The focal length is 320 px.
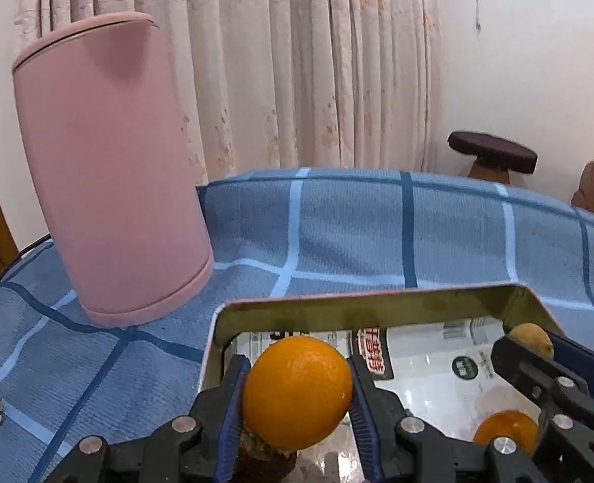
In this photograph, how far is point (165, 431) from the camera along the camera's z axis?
0.065 metres

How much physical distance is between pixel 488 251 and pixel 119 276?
0.312 meters

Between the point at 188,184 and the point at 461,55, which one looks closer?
the point at 188,184

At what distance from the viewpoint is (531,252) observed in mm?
247

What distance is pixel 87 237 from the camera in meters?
0.188

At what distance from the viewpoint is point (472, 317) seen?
0.191 meters

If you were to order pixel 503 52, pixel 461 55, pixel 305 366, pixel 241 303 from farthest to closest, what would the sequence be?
pixel 461 55, pixel 503 52, pixel 241 303, pixel 305 366

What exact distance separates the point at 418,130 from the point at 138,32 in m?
2.180

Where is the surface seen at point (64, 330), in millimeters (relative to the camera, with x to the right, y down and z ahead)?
(-200, 69, 211)

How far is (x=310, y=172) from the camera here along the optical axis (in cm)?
32.1

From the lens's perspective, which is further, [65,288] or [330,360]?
[65,288]

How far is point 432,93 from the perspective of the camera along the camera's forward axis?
6.565ft

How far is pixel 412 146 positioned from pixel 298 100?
3.747ft

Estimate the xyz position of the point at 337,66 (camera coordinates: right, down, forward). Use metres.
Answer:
(0.174, -0.772, 1.236)

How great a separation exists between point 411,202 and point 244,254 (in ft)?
0.535

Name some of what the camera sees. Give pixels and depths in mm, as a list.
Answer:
- orange [298,393]: 87 mm
- tin tray [374,297]: 174 mm
- dark fruit [260,459]: 111 mm

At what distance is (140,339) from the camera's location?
0.207m

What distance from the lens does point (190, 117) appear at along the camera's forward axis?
2.791ft
